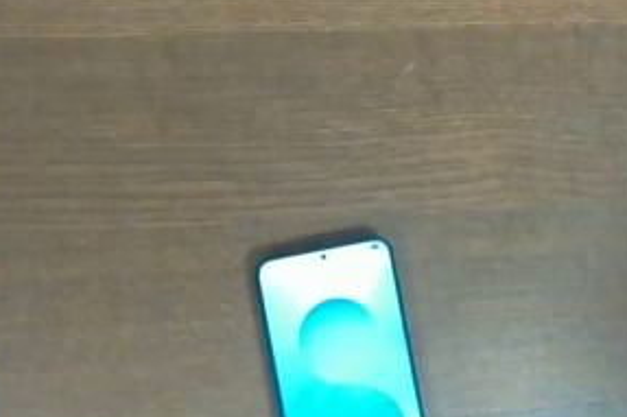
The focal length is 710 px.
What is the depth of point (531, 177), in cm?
41.4
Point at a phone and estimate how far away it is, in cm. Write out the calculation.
Pixel: (328, 289)
Endpoints: (281, 407), (416, 381)
Span in the image = sqrt((416 - 281)^2 + (407 - 381)^2) = 137 px
True span ≈ 7.4 cm
Distance from the camera = focal length * true span / span in the image = 710 * 7.4 / 137 = 38.4 cm
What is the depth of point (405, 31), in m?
0.412
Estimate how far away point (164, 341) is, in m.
0.378
